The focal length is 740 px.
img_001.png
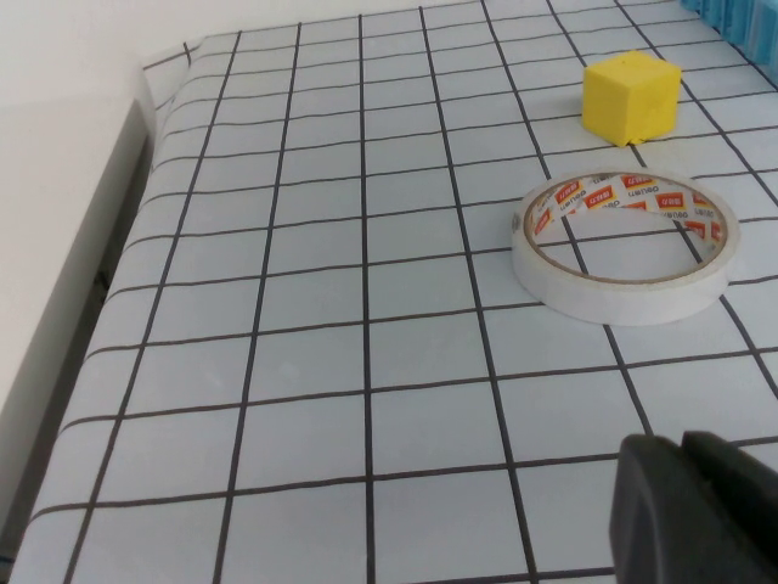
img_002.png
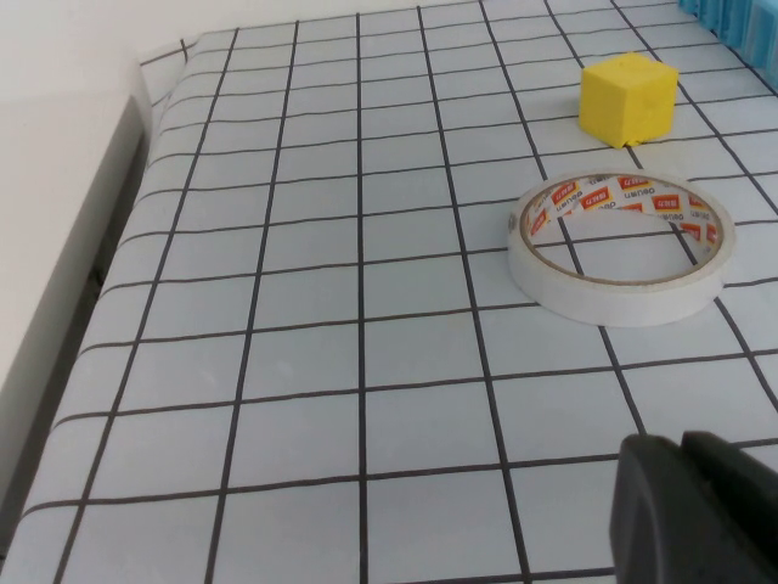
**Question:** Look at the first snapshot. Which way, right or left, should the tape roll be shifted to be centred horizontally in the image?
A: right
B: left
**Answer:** B

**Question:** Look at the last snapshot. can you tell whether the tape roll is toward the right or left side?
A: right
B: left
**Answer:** A

